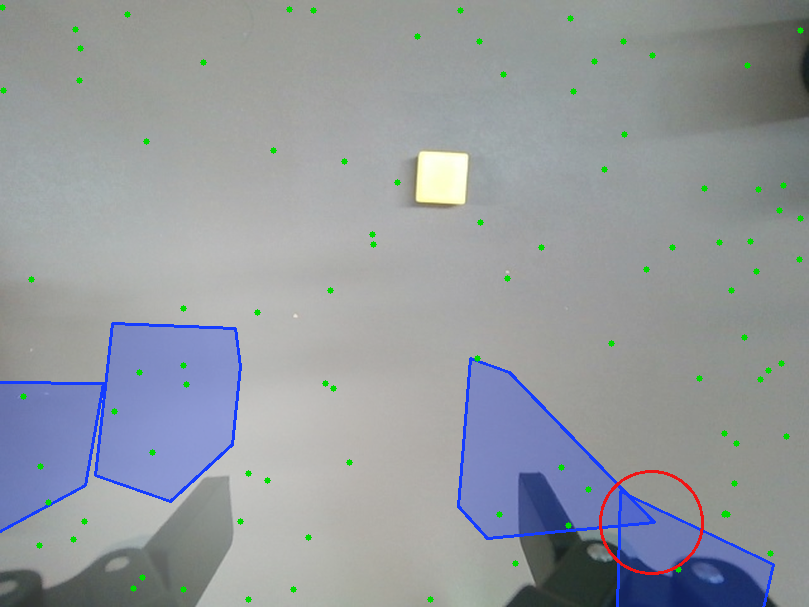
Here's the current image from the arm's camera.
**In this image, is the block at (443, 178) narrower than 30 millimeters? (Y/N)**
N

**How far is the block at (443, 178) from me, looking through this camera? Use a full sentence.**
The camera sees the block at (443, 178) at a depth of 489 millimeters.

